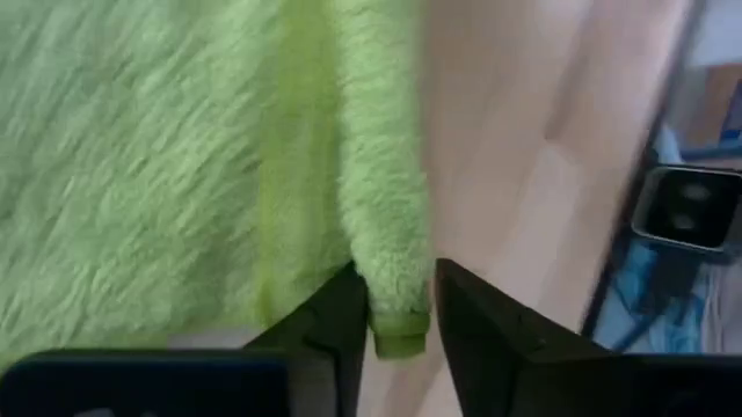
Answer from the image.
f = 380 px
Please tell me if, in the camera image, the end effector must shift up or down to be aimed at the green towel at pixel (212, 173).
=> up
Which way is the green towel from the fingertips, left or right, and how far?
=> left 50 mm
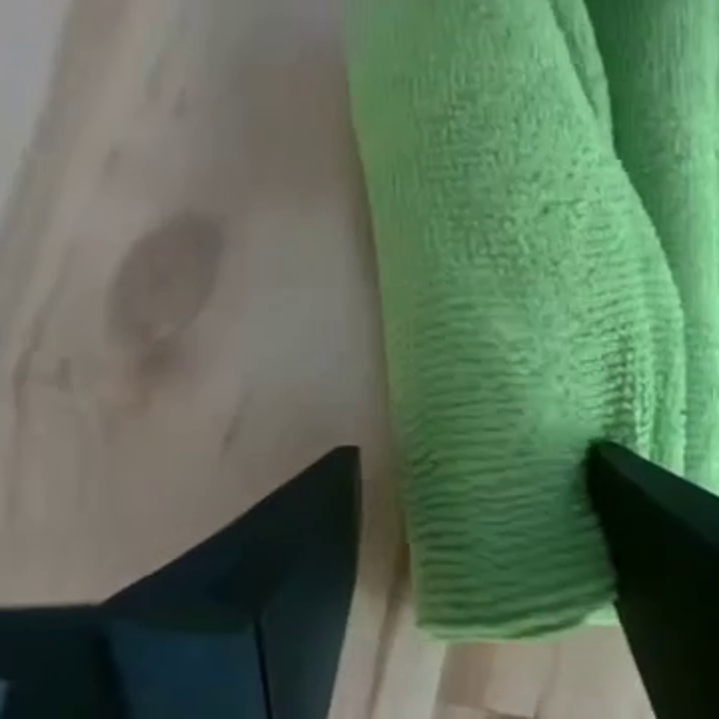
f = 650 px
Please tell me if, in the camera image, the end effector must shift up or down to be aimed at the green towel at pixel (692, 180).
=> up
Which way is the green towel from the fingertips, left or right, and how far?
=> right 42 mm
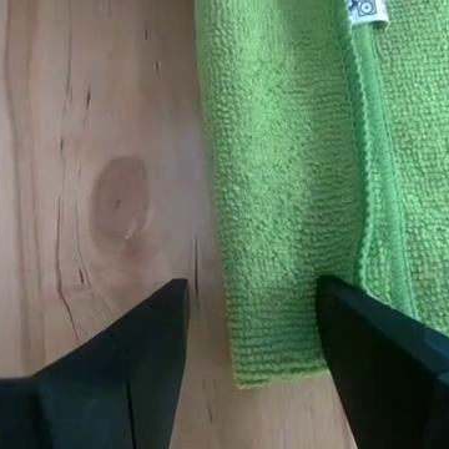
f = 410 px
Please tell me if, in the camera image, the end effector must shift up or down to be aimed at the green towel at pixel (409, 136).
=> up
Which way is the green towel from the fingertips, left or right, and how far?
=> right 39 mm
